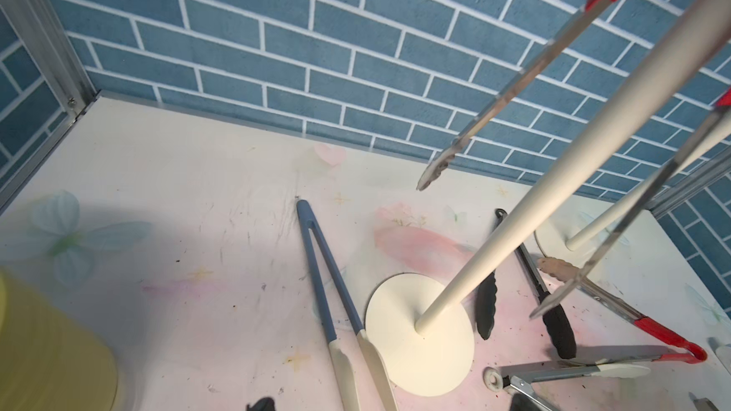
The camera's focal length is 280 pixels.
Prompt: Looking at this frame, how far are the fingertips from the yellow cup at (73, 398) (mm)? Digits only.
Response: 204

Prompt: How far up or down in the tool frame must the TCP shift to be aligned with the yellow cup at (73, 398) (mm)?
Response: down by 64

